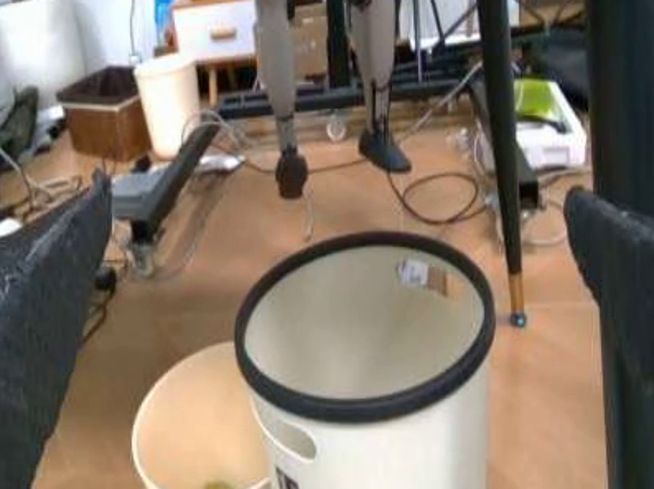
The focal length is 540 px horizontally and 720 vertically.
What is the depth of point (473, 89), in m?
1.864
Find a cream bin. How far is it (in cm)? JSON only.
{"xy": [198, 460], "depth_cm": 77.0}
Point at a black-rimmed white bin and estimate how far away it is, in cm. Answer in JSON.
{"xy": [364, 376], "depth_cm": 59.2}
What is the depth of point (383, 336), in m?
0.582
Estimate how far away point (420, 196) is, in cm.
156.3
